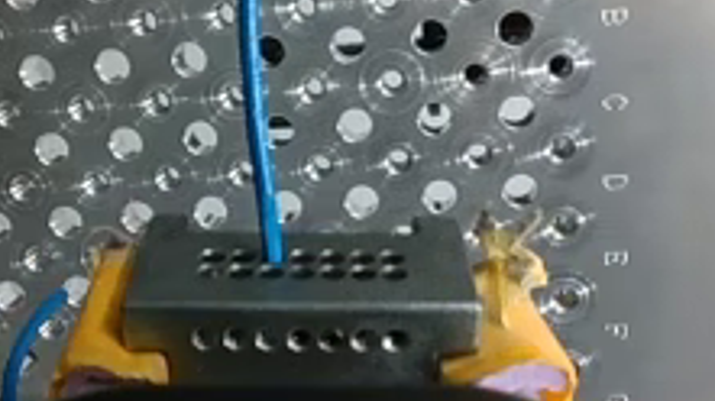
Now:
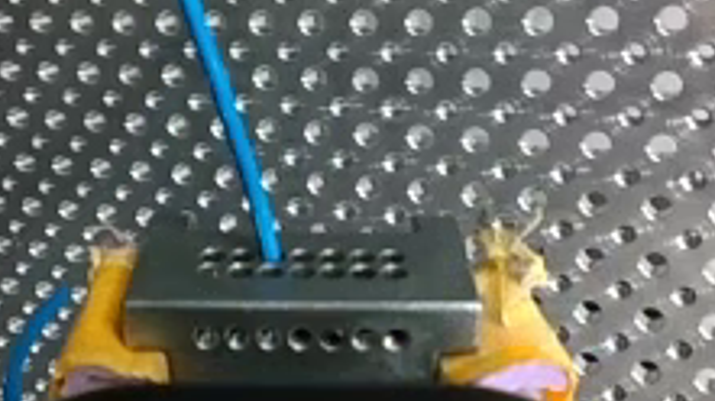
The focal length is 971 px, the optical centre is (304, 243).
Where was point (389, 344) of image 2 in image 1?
moved
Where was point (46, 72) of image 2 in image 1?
out of view
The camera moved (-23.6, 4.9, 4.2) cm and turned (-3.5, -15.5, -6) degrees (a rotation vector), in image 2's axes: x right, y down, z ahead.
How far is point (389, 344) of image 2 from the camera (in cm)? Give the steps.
Same point in image 1: it moved, so can't triangulate
Depth by eye ≈ 11.9 cm
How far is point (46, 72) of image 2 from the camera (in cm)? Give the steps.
Same point in image 1: out of view, so can't triangulate
Depth by eye ≈ 42.0 cm
